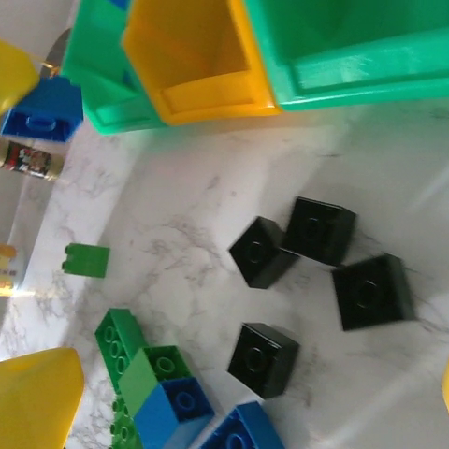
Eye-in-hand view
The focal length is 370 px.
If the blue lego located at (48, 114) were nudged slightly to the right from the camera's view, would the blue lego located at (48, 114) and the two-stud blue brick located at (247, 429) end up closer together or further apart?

closer together

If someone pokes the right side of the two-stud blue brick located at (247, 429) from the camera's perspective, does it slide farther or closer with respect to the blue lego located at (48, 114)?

closer

